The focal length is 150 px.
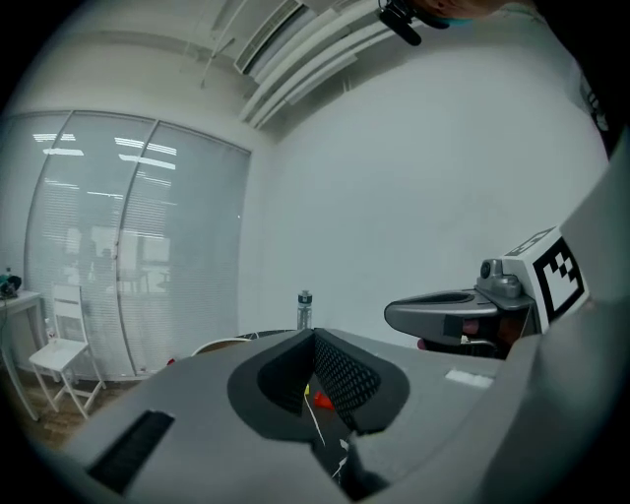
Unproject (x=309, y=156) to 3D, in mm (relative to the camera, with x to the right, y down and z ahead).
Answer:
(-37, -874, 1188)

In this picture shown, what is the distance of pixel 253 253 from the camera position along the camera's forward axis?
1.47 metres

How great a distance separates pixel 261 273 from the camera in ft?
4.85

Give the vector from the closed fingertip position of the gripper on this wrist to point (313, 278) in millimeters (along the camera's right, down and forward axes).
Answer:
(-10, 118, 914)

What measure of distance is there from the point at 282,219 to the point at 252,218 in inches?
14.82

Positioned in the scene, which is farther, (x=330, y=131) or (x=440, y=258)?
(x=330, y=131)

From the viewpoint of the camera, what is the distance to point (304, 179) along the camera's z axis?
3.917ft

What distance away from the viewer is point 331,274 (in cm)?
93.1

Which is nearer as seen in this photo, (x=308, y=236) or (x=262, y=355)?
(x=262, y=355)

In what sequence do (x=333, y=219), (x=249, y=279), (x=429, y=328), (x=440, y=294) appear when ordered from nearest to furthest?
(x=429, y=328) → (x=440, y=294) → (x=333, y=219) → (x=249, y=279)

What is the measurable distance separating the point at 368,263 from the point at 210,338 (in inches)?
59.88

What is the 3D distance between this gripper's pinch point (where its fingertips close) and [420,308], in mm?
89

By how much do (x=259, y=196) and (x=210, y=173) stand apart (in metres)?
0.56

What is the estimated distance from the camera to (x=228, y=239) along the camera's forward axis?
132.3 centimetres

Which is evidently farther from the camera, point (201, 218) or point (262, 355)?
point (201, 218)

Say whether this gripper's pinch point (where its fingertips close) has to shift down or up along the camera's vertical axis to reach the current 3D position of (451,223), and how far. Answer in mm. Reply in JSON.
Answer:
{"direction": "up", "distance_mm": 187}

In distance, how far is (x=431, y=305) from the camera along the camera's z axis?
0.365 ft

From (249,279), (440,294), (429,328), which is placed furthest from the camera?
(249,279)

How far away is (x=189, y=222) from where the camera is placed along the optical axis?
41.73 inches

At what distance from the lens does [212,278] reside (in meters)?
1.20

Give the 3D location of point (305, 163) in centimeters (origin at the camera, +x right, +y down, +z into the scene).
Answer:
(-7.2, -80.5, 121.1)

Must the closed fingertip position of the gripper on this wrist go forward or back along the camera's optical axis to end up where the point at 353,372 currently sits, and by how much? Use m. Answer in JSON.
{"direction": "back", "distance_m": 0.049}

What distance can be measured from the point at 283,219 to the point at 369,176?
80.5cm

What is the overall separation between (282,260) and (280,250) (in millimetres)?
97

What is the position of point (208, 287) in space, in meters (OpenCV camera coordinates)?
(-0.957, 0.312, 1.166)

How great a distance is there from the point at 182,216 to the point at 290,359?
1.50 m

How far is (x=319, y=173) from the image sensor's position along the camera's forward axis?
1.09 m
